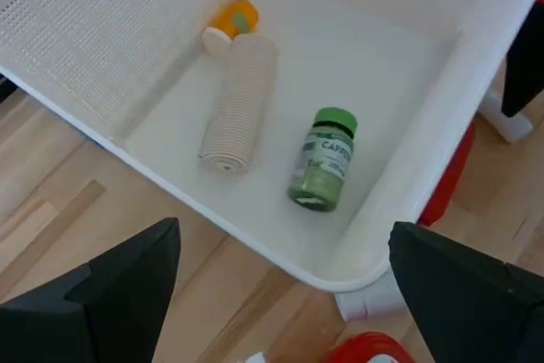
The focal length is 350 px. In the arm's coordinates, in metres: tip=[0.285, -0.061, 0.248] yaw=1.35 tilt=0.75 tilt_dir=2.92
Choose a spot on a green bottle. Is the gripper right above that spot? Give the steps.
Green bottle: at (323, 159)
Going straight down, the gripper lands at: (264, 291)
Offset right in the picture ≈ 0.057 m
Offset up in the picture ≈ 0.116 m
Picture right, in the arm's axes = (cos(yaw), sin(yaw)) = (cos(1.35), sin(1.35)) = (0.219, 0.976)
Picture up, in the arm's axes = (-sin(yaw), cos(yaw)) = (-0.976, 0.219)
Move = offset right · picture right + offset up · picture up = 0.057 · (0.219, 0.976) + 0.116 · (-0.976, 0.219) = (-0.101, 0.081) m
Goal = tip + move = (0.285, -0.061) + (-0.101, 0.081) = (0.184, 0.020) m
Length of the move = √((-0.101)² + 0.081²) = 0.129 m
Lined up (within 0.02 m)? 0.129 ≥ 0.02, so no
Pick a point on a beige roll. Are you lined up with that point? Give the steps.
Beige roll: at (240, 103)
Going straight down, the gripper lands at: (264, 291)
Offset right in the picture ≈ -0.025 m
Offset up in the picture ≈ 0.192 m
Picture right, in the arm's axes = (cos(yaw), sin(yaw)) = (cos(1.35), sin(1.35)) = (0.219, 0.976)
Picture up, in the arm's axes = (-sin(yaw), cos(yaw)) = (-0.976, 0.219)
Move = offset right · picture right + offset up · picture up = -0.025 · (0.219, 0.976) + 0.192 · (-0.976, 0.219) = (-0.193, 0.018) m
Goal = tip + move = (0.285, -0.061) + (-0.193, 0.018) = (0.092, -0.043) m
Length of the move = √((-0.193)² + 0.018²) = 0.194 m
Lined up (within 0.02 m)? 0.194 ≥ 0.02, so no
